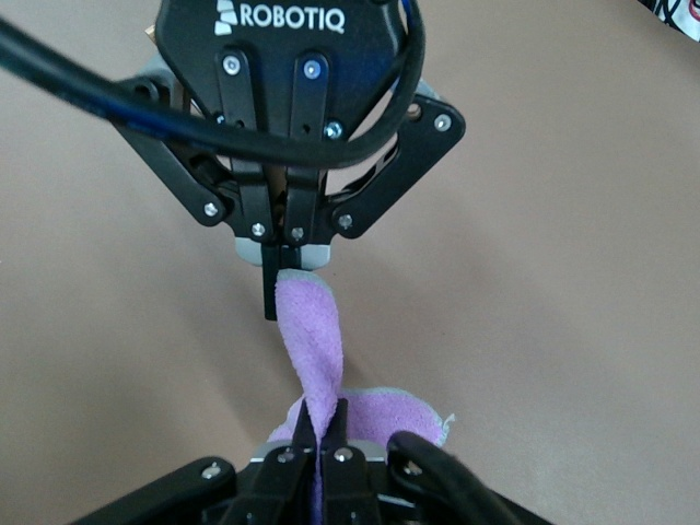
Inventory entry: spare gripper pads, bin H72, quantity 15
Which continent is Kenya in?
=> Africa
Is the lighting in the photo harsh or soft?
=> Soft, with faint shadows
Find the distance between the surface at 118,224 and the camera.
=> 17.7 inches
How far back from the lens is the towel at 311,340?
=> 6.5 inches
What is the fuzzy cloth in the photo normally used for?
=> Wiping or drying things
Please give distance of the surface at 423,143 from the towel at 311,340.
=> 3.3 inches
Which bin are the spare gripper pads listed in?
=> The spare gripper pads are in bin H72.
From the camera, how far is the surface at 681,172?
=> 16.7 inches
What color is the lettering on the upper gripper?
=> White
